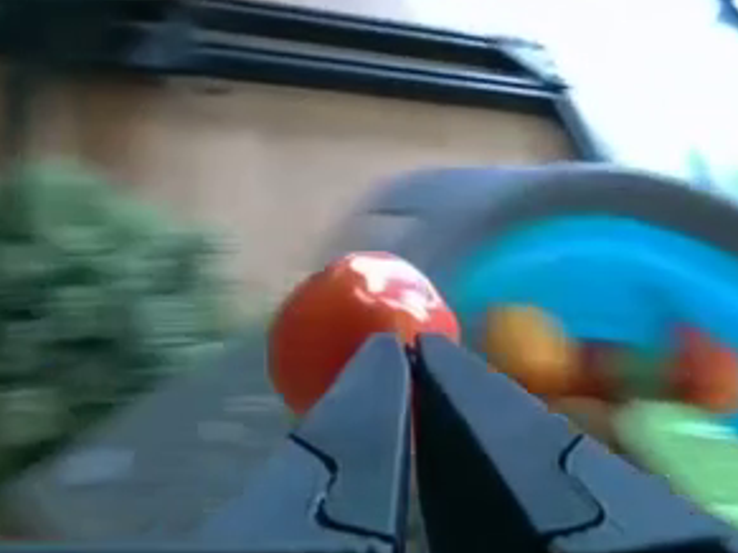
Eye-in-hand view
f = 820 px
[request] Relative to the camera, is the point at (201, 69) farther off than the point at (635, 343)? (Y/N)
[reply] Y.
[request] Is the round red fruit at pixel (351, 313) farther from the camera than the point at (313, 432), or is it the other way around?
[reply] The round red fruit at pixel (351, 313).
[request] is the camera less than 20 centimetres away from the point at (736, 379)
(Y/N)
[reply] N.
